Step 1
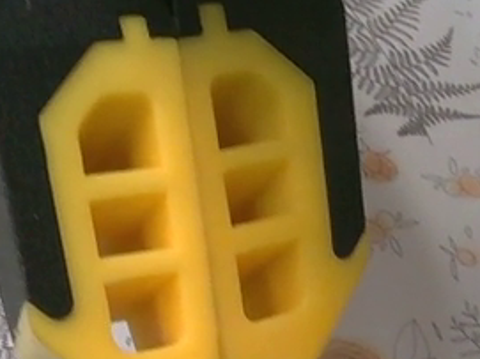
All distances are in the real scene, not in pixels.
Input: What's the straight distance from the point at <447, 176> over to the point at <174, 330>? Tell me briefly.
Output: Approximately 10.6 in.
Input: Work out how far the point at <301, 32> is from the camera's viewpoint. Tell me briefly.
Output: About 4.1 in from the camera.
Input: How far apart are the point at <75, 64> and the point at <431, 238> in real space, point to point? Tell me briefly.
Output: About 10.0 in.
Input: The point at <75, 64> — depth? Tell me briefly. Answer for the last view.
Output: 3.5 in, roughly.
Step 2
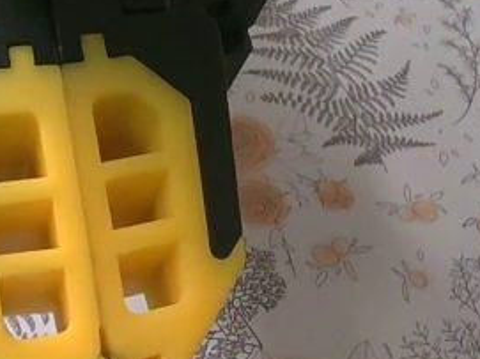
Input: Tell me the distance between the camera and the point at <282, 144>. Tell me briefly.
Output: Depth: 14.7 in.
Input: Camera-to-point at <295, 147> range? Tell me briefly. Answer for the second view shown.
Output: About 14.7 in.
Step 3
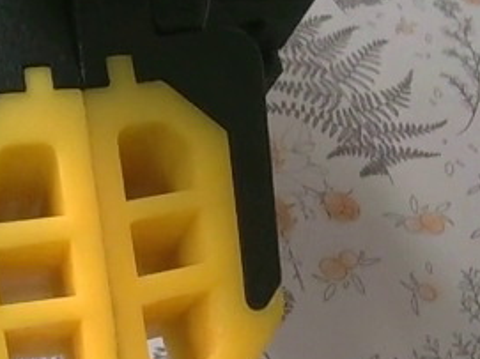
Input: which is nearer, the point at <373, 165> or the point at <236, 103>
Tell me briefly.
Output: The point at <236, 103> is in front.
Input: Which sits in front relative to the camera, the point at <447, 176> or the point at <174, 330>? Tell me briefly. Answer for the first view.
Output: The point at <174, 330>, I think.
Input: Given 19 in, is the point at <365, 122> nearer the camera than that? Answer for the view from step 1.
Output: yes
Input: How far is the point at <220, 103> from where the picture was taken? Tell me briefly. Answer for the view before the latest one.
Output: The point at <220, 103> sits about 4.5 in away.
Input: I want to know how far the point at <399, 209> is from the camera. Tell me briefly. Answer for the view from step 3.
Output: The camera is 14.0 in from the point at <399, 209>.
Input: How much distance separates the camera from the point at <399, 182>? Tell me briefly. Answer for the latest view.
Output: Roughly 14.5 in from the viewpoint.
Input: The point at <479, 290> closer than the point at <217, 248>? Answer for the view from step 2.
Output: no
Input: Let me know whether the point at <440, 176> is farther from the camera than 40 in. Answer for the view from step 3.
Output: no
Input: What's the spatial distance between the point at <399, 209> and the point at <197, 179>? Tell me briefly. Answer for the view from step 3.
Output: Close to 10.6 in.
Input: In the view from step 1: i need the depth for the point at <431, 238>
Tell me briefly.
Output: Somewhere near 12.5 in.
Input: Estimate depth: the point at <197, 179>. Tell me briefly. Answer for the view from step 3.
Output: Its depth is about 3.9 in.
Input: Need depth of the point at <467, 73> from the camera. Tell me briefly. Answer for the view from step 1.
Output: Roughly 15.6 in.
